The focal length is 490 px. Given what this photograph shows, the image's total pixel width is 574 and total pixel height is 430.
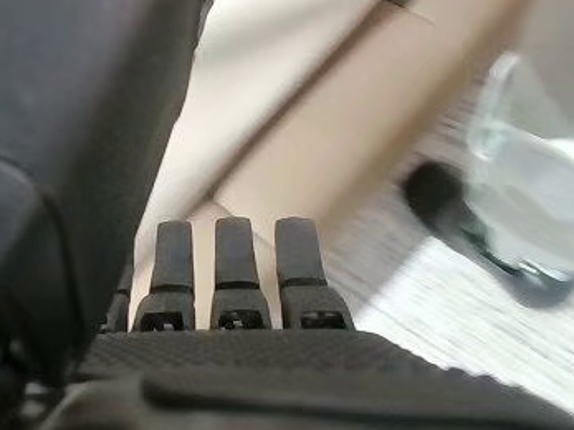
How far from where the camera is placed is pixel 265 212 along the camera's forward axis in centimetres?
49.9

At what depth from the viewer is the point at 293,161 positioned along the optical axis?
0.50 meters

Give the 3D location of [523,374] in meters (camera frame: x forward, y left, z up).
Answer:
(0.543, -0.213, -0.150)

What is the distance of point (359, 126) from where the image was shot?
50.1cm

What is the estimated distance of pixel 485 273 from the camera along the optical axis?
57.9 centimetres

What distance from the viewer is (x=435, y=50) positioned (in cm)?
50.9

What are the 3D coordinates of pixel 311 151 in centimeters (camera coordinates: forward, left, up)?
(49.8, -2.2, 6.1)

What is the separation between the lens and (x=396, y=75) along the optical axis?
0.50 meters

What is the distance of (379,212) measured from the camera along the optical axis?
2.062 ft

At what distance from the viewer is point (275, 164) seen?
0.49 metres

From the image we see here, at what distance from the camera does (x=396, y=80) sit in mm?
504
